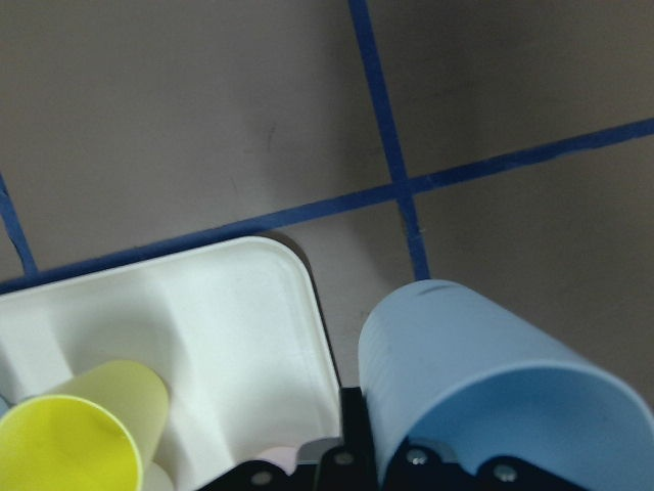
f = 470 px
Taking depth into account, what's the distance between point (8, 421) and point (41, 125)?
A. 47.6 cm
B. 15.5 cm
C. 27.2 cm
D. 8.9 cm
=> B.
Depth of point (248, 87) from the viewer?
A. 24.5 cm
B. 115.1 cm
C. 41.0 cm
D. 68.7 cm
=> A.
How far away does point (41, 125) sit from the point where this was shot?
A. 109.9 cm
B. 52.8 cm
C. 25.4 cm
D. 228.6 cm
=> C.
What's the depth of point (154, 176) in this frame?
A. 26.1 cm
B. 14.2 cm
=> A.
